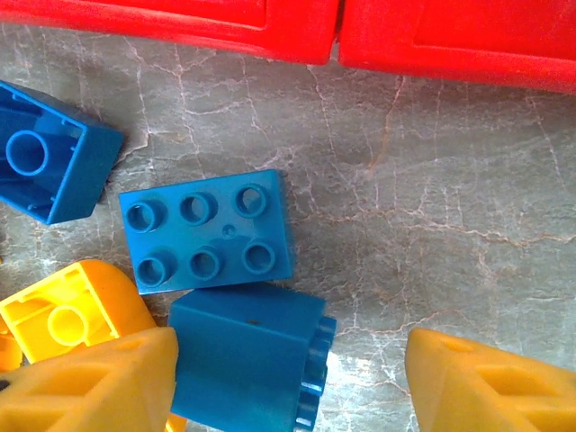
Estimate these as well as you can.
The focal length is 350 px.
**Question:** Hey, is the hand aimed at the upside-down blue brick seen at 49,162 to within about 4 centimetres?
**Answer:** No

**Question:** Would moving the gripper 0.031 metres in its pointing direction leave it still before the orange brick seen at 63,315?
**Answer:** No

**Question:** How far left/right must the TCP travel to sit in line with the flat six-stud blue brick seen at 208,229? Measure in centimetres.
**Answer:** left by 2.4

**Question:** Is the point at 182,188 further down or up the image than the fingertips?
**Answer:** Up

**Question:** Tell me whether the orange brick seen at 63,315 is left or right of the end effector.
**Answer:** left

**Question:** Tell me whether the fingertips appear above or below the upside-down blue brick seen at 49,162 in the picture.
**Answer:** Below

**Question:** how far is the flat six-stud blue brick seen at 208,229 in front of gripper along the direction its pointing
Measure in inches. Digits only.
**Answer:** 0.8

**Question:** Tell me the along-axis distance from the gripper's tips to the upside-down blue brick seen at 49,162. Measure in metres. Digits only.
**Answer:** 0.030

